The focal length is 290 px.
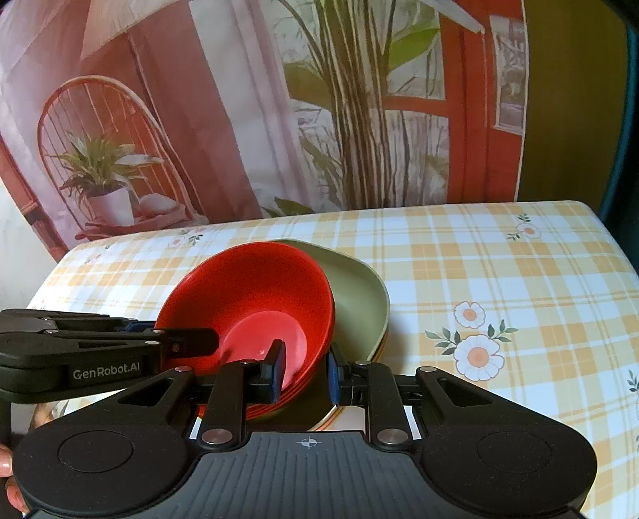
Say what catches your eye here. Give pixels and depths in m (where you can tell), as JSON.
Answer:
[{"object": "orange plate", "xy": [379, 347]}, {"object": "checked tabletop", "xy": [499, 280], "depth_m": 0.232}, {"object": "green plate", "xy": [355, 296], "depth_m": 0.200}, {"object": "stacked red bowls", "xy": [255, 296], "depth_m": 0.200}]

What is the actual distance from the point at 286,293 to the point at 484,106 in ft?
1.058

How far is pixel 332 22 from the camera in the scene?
0.792ft

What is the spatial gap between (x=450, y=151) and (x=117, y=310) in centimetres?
46.6

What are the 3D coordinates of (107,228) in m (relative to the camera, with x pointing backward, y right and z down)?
(-0.587, -0.464, -0.117)

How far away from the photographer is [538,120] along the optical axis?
0.251 metres

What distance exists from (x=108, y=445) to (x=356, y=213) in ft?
1.158

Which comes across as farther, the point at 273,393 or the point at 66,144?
the point at 66,144

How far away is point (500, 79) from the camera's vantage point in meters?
0.235

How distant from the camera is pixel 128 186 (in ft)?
1.581

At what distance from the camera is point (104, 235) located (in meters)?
0.609

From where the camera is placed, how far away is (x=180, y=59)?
11.68 inches

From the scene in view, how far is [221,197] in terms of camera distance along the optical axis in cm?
47.7

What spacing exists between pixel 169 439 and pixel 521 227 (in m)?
0.364

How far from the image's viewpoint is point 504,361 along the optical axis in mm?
181

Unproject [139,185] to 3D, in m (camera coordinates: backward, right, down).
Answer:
(-0.479, -0.308, -0.174)

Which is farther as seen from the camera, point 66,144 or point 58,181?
point 58,181

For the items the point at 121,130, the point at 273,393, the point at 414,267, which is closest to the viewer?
the point at 273,393
